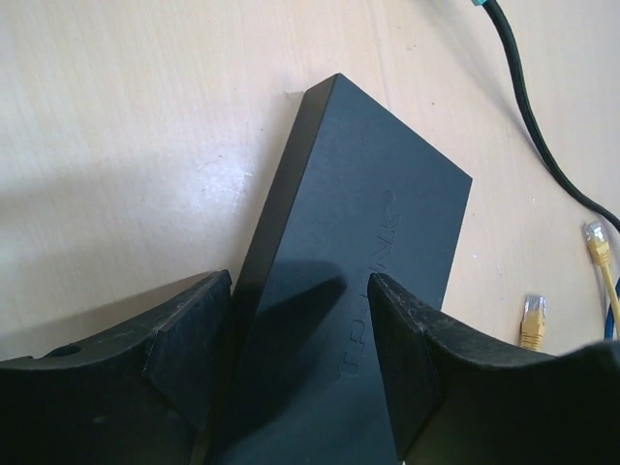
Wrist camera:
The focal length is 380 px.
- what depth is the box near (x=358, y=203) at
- 157 millimeters
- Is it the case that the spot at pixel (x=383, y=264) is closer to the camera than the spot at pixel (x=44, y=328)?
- no
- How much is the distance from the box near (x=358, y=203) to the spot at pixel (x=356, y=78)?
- 71 millimeters
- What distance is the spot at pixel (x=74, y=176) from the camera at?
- 122 millimeters
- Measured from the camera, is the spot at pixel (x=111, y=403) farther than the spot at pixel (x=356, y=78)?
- no
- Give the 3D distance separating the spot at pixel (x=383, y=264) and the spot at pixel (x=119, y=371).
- 118 millimeters
